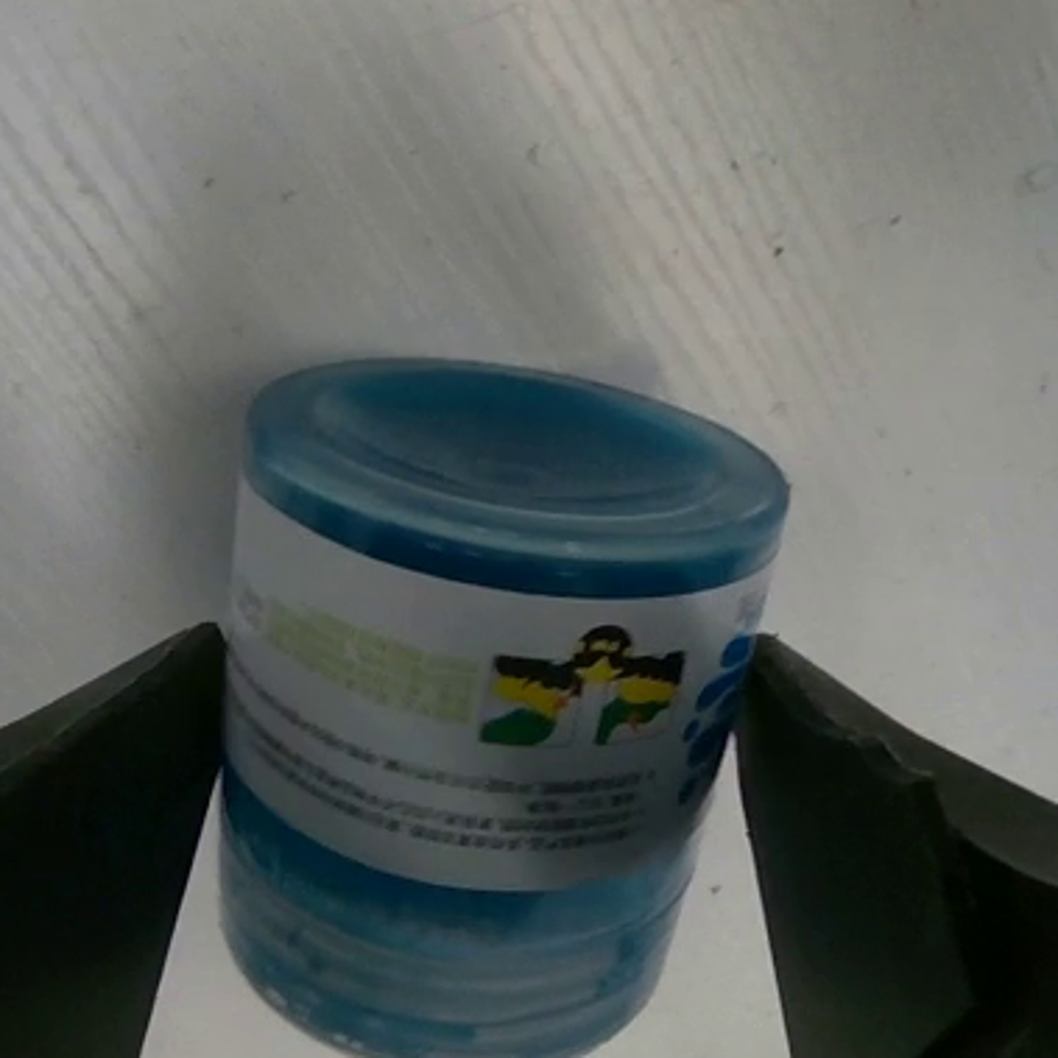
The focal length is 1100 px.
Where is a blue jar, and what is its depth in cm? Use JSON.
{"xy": [501, 573], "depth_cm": 10.2}
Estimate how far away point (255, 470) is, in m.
0.114
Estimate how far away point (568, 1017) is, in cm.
13.0
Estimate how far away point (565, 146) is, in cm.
15.0
